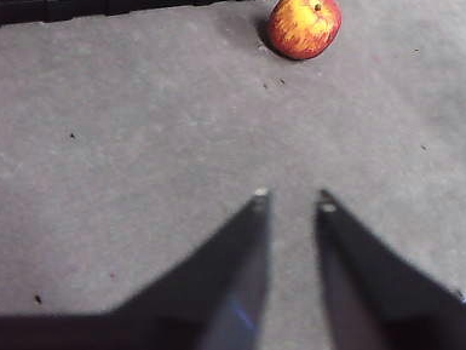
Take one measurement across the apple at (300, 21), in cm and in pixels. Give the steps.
Real span ≈ 6.8 cm
Endpoints: (276, 5), (331, 43)
Apparent span = √((331 - 276)² + (43 - 5)²) = 67 px
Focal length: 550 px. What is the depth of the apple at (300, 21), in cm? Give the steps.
Distance = focal length × real span / apparent span = 550 × 6.8 / 67 = 55.8 cm
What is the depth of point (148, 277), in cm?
34.8
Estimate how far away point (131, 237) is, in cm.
36.1
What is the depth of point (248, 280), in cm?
10.2
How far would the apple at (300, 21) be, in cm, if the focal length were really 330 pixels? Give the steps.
Distance = focal length × real span / apparent span = 330 × 6.8 / 67 = 33.5 cm
